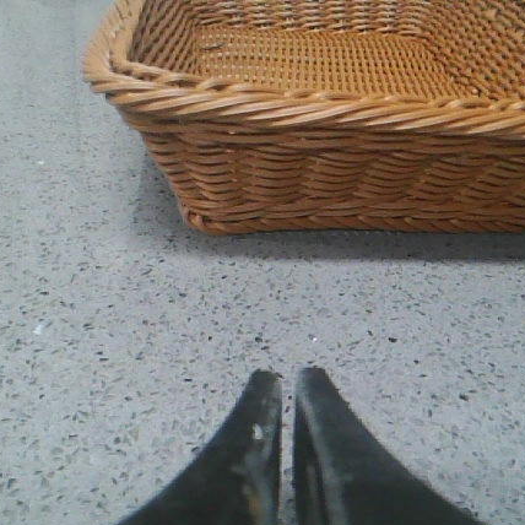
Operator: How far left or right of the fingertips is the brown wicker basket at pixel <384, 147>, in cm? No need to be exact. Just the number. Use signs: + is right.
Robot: +3
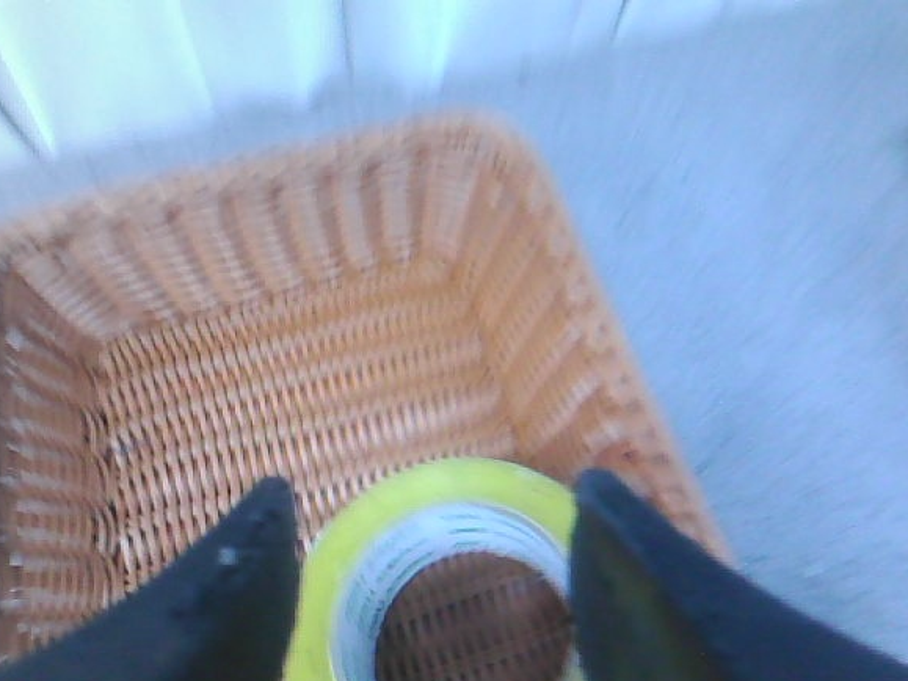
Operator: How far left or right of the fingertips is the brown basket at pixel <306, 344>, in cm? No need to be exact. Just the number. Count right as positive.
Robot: -5
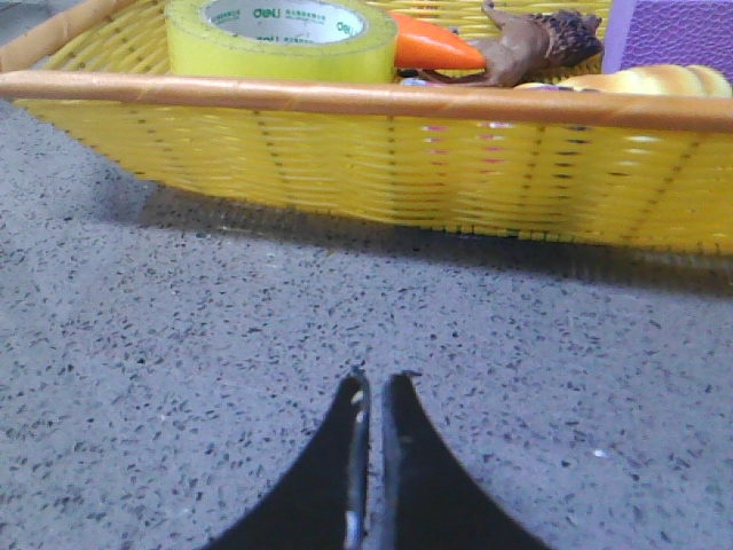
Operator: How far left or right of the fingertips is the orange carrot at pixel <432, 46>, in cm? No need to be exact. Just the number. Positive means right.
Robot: +4
